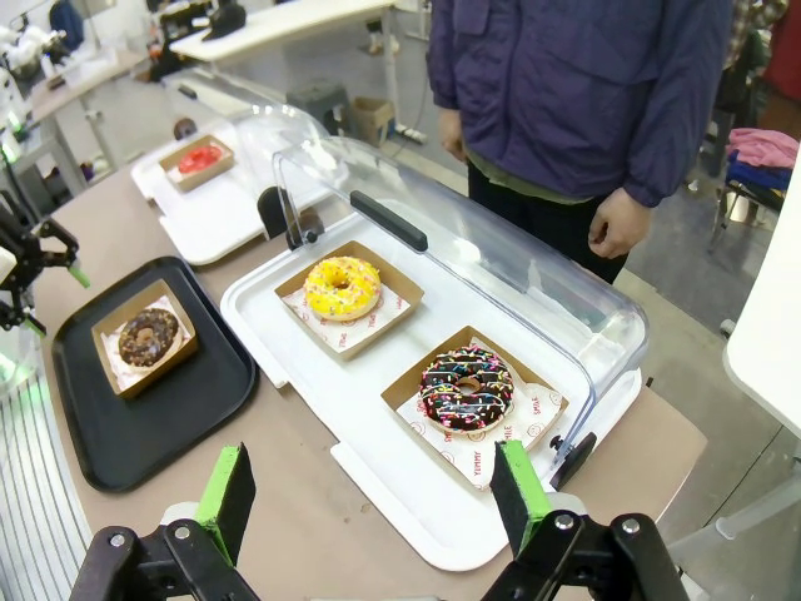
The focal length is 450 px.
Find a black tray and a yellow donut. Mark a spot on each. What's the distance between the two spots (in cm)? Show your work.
Black tray: pixel (127, 441), depth ≈ 46.5 cm
Yellow donut: pixel (343, 284), depth ≈ 55.5 cm
Difference across the image ≈ 32.4 cm
Depth difference = 55.5 − 46.5 = 9.0 cm
Straight-line distance = √(difference across the image² + depth difference²) = √(32.4² + 9.0²) = 33.6 cm
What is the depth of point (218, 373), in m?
0.517
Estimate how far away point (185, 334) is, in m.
0.542
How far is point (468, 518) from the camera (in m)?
0.387
